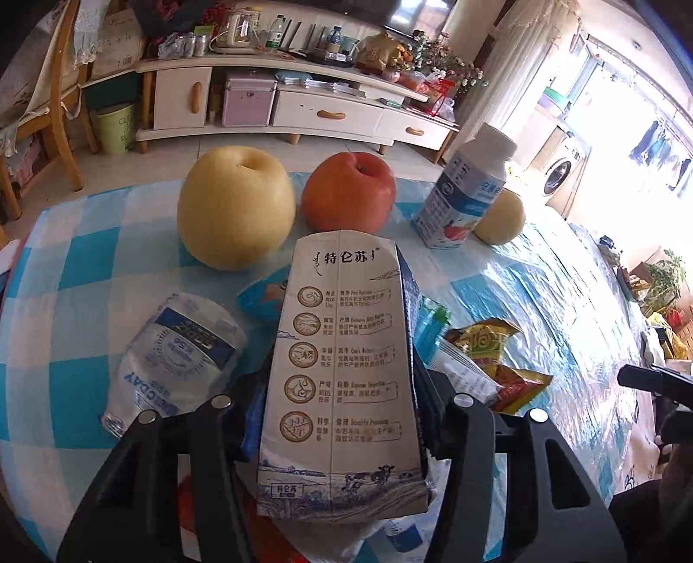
<question>How far away from the viewer does the flattened beige milk carton located at column 342, row 359 sit, in centimetres? Return JSON.</question>
<answer>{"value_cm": 8.6}</answer>
<question>Distance of the spot at column 456, row 119 from the lens, in centimetres? Return JSON.</question>
<answer>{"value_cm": 151.7}</answer>
<question>How far away does the spot at column 502, row 246 sit from the point where this was shot, in centimetres? Return JSON.</question>
<answer>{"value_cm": 32.9}</answer>
